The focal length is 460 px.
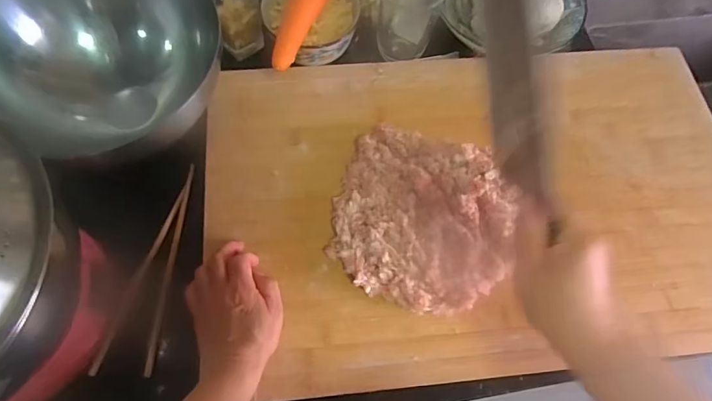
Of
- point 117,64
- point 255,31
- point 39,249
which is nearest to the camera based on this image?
point 39,249

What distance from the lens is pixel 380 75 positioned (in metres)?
0.60

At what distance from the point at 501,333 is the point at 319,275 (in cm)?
20.0

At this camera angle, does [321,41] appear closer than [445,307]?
No

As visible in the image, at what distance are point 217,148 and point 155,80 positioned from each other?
0.13m

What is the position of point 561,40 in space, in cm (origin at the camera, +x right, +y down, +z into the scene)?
(26.2, -20.4, 58.6)

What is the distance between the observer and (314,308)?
487 millimetres

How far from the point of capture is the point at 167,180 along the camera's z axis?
27.73 inches

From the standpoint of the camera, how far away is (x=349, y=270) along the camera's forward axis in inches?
19.46

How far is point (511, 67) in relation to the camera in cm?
29.4

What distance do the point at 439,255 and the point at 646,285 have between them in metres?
0.23

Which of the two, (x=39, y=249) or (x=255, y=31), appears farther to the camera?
(x=255, y=31)

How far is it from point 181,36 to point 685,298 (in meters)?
0.64

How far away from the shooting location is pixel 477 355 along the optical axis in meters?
0.48

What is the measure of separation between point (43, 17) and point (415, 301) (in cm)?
49.4

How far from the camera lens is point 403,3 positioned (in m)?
0.62

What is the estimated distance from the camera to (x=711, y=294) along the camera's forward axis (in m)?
0.51

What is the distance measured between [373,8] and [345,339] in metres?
0.44

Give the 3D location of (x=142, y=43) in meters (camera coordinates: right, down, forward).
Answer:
(-0.254, -0.186, 0.542)

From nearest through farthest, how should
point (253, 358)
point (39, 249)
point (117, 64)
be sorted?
point (39, 249), point (253, 358), point (117, 64)

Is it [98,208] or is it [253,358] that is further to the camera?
[98,208]

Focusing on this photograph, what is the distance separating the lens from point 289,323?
0.48 meters

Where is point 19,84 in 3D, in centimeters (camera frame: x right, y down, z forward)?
(-34.9, -12.0, 47.4)
